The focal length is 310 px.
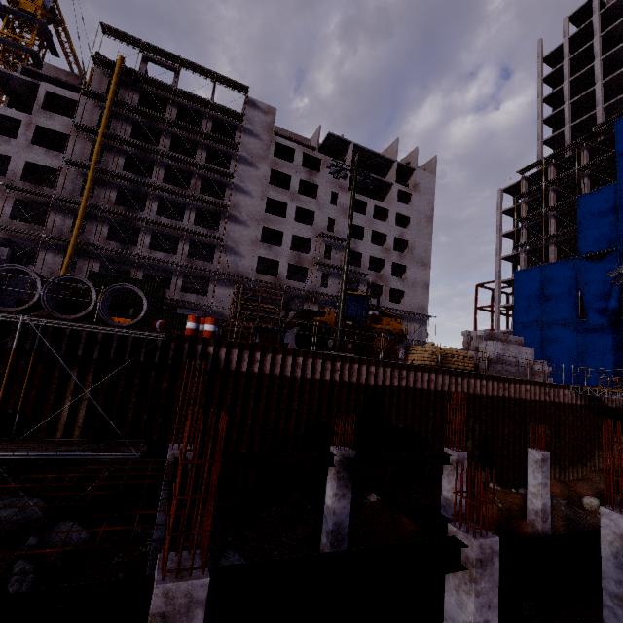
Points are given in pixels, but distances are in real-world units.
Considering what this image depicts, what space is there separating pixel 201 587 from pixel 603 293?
46.8 m

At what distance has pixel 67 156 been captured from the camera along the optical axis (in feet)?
105

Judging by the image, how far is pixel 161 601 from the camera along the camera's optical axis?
139 inches

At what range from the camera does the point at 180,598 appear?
3.60 metres

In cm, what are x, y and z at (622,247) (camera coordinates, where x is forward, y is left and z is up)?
(3447, -3441, 706)

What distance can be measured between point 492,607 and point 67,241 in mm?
39032

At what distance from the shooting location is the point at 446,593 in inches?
224

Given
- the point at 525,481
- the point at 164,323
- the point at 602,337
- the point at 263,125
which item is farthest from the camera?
the point at 263,125

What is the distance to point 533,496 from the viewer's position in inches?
534

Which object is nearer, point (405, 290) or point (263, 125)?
point (263, 125)

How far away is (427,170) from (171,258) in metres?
44.8

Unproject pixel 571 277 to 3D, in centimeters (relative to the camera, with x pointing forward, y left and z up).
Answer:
(3856, -3224, 416)

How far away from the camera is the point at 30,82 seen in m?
31.9

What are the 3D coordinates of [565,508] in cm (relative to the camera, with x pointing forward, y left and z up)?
(1648, -1342, -1043)

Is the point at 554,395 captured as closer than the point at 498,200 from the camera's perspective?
Yes

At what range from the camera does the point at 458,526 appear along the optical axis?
5812mm

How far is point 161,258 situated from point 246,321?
76.3 ft

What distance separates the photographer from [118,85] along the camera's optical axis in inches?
1415

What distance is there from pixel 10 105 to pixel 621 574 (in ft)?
184

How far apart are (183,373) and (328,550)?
800 cm

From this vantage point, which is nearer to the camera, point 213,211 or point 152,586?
point 152,586

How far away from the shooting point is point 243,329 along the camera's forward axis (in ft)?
47.1

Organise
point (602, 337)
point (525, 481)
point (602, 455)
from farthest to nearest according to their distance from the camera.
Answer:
point (602, 337), point (602, 455), point (525, 481)
